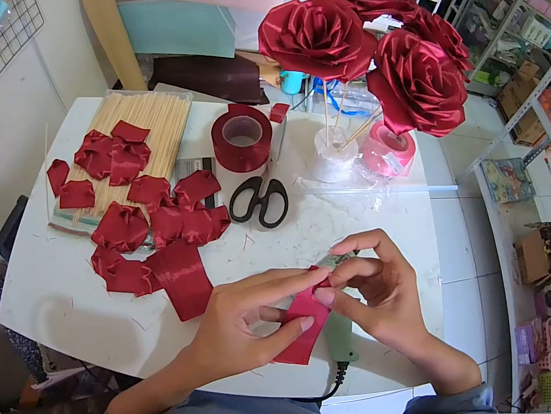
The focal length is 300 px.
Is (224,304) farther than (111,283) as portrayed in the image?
No

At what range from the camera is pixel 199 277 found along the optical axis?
326 mm

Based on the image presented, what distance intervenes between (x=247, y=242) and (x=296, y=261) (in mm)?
62

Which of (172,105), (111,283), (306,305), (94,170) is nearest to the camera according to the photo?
(306,305)

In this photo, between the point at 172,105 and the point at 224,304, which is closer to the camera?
the point at 224,304

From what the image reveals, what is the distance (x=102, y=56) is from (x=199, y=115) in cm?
99.2

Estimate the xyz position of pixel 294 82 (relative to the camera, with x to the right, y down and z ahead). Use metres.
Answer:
(0.095, -0.601, 1.376)

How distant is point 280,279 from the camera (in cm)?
20.8

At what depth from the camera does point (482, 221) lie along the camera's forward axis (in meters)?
1.099

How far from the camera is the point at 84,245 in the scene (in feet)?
1.062

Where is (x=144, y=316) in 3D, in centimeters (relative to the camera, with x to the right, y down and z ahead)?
(-14.7, 12.9, 30.5)

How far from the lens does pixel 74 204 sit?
0.321 metres

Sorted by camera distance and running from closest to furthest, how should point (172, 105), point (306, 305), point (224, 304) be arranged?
point (224, 304)
point (306, 305)
point (172, 105)

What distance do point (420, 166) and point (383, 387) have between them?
1.061ft

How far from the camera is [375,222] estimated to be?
387 millimetres

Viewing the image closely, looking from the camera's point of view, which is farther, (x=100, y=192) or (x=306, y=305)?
(x=100, y=192)

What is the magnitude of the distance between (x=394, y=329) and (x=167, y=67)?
1444 mm

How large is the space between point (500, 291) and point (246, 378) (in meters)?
1.215

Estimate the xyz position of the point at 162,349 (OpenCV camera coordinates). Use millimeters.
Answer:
(-124, 164, 295)

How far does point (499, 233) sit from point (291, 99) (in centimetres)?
113.6

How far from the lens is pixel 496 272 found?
1030mm

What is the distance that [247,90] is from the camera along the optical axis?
133.2cm

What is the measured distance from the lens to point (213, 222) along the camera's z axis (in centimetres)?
35.7
